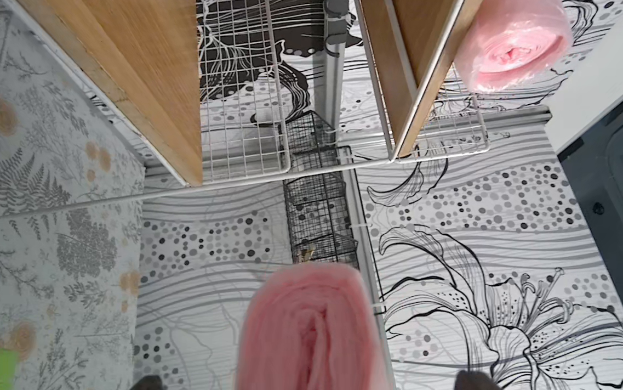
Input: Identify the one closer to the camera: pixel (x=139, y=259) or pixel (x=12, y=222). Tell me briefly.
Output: pixel (x=12, y=222)
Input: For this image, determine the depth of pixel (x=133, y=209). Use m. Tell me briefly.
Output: Around 0.726 metres.
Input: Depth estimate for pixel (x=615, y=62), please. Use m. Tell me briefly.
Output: It's roughly 0.776 metres from the lens.
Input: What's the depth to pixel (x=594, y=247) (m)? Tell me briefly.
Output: 0.805 metres.
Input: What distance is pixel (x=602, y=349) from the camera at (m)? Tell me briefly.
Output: Somewhere near 0.735 metres.
